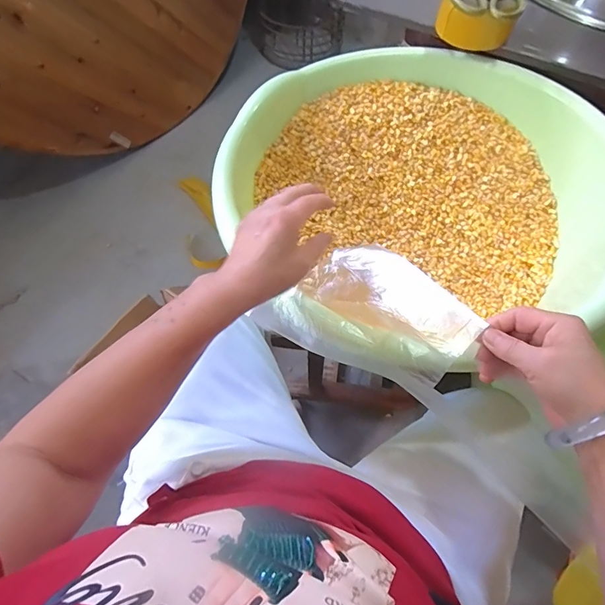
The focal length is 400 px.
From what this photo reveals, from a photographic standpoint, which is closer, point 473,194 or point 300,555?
point 300,555

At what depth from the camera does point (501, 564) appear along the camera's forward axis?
16.38 inches

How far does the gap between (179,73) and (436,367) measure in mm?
1382

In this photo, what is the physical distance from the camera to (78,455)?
31.0 cm

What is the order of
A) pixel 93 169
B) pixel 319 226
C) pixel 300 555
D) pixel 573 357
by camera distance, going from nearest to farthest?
1. pixel 300 555
2. pixel 573 357
3. pixel 319 226
4. pixel 93 169

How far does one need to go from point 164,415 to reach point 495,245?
563 mm

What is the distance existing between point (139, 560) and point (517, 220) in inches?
26.63

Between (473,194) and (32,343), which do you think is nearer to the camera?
(473,194)

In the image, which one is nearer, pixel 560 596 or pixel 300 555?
pixel 300 555

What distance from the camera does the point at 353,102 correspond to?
675 mm

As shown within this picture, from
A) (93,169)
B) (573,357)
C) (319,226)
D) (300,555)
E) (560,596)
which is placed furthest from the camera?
(93,169)

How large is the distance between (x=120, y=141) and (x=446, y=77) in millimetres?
1061

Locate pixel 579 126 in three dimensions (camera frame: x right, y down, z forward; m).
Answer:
(0.421, -0.268, 0.588)

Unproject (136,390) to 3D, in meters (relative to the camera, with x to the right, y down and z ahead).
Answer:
(-0.136, 0.072, 0.328)

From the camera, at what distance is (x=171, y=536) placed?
0.754ft

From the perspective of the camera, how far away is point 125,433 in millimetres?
330

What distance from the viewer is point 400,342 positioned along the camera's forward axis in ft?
1.321

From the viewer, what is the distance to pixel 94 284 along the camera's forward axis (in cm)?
114.7

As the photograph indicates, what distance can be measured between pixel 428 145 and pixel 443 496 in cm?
54.7

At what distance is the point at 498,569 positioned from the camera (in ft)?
1.353

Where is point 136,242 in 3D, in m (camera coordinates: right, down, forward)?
(-0.502, -0.182, 1.209)

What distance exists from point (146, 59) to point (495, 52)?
1.063 metres

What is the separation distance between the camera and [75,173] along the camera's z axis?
1.340 m
